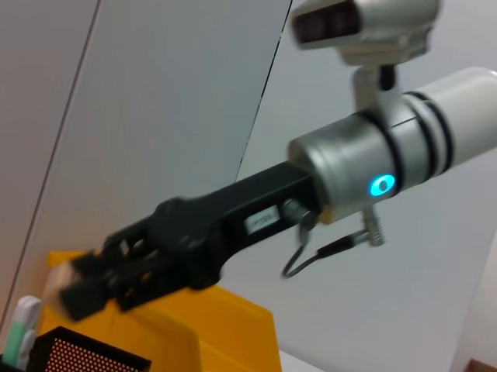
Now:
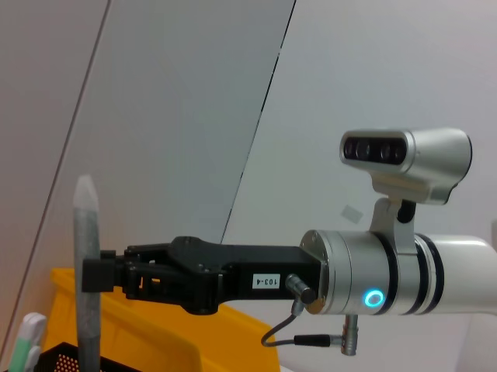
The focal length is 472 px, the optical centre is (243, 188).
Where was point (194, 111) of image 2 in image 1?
[193, 96]
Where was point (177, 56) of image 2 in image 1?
[176, 38]
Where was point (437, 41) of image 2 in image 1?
[440, 27]
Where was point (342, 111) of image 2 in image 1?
[343, 98]
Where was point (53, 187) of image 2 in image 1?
[49, 169]
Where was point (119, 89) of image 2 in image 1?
[118, 71]
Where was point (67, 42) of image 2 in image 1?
[64, 20]
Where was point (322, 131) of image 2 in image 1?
[323, 118]
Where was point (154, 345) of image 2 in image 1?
[151, 329]
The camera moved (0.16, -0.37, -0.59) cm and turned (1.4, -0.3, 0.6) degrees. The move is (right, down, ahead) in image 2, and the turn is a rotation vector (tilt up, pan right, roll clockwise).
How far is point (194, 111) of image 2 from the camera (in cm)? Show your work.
Match in image 1: (193, 96)
Lens distortion: small
Corrected for the turn = (193, 96) rotated by (-1.4, 0.3, -0.6) degrees = (195, 108)
Disparity in y = 108 - 111 = -3 px, too small to triangulate
Depth by eye ≈ 62.8 cm
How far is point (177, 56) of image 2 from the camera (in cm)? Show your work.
Match in image 1: (176, 38)
Lens distortion: small
Corrected for the turn = (176, 38) rotated by (-1.4, 0.3, -0.6) degrees = (178, 51)
Disparity in y = 51 - 56 = -5 px, too small to triangulate
Depth by eye ≈ 55.8 cm
